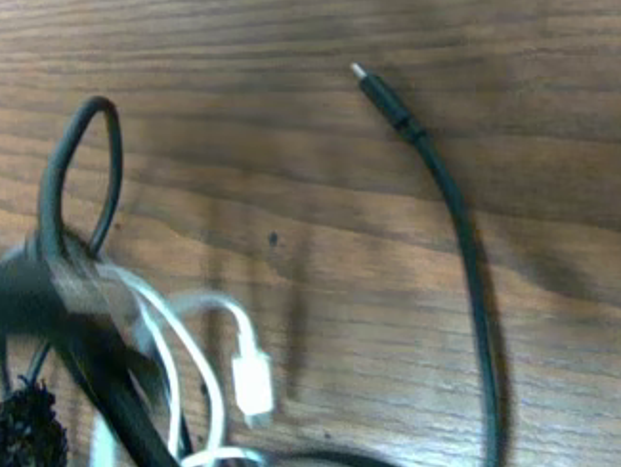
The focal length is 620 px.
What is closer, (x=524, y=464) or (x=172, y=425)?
(x=524, y=464)

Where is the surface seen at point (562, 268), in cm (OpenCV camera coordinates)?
(7.2, 1.0, 17.2)

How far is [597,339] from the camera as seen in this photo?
165mm

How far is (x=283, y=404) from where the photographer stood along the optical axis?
8.18 inches

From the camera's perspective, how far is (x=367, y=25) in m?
0.22

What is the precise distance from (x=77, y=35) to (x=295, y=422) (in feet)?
0.67

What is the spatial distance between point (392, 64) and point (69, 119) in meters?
0.16

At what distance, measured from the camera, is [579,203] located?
0.566ft

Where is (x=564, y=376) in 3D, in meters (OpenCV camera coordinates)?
(0.070, 0.039, 0.168)

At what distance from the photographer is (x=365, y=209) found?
20.5cm

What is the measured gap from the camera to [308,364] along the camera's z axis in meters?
0.21

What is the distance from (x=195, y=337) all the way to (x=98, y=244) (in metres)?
0.07

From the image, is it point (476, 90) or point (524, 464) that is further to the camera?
point (476, 90)

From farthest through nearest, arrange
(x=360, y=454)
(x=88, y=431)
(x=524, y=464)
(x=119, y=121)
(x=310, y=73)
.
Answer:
(x=119, y=121)
(x=88, y=431)
(x=310, y=73)
(x=360, y=454)
(x=524, y=464)

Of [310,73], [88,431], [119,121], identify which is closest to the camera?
[310,73]

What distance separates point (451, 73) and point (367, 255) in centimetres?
6.5

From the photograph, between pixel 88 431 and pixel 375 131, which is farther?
pixel 88 431

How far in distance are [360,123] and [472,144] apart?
41 mm

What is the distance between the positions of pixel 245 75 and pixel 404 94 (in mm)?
68

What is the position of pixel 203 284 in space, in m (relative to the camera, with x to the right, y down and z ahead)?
(-0.039, 0.018, 0.232)

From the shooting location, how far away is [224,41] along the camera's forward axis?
0.812 ft

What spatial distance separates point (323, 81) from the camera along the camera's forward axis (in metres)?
0.22

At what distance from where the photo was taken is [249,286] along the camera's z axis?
0.22 metres
